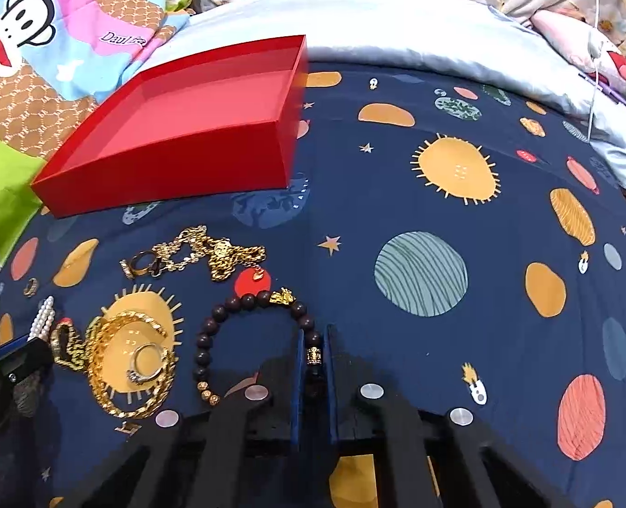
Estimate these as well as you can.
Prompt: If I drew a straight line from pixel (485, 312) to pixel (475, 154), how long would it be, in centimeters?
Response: About 13.6 cm apart.

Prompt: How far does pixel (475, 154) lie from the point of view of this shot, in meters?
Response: I'd estimate 0.194 m.

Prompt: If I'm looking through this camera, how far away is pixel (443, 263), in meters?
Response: Depth: 0.143 m.

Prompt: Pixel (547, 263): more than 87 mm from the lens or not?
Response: yes

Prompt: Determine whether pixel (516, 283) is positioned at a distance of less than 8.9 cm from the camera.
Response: no

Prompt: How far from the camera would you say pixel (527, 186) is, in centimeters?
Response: It's 17.4 cm away.

